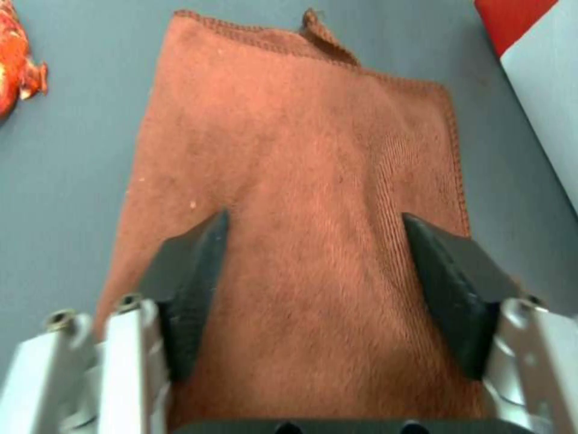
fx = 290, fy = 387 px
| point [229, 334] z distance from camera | 11.6 centimeters |
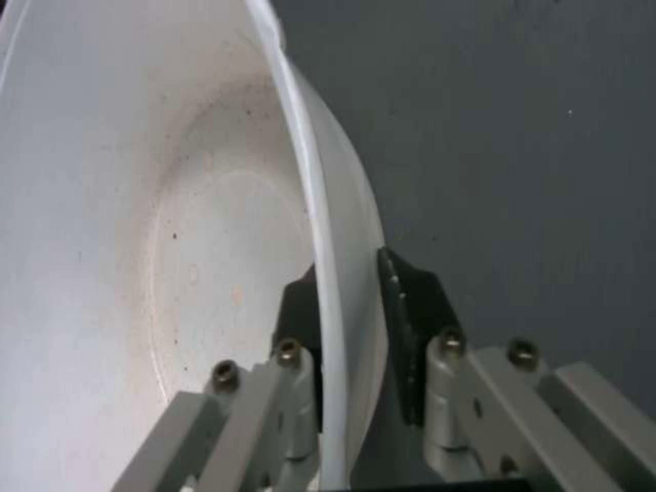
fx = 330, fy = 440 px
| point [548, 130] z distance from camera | 15.3 centimeters |
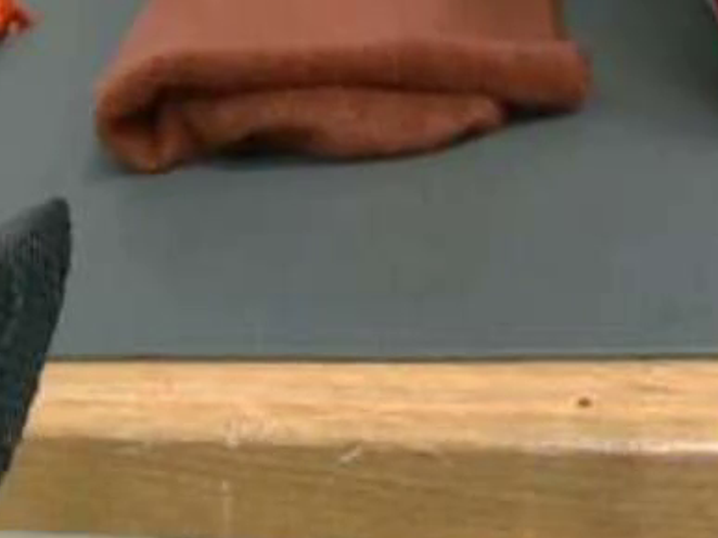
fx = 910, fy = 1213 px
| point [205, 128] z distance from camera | 29.5 centimeters |
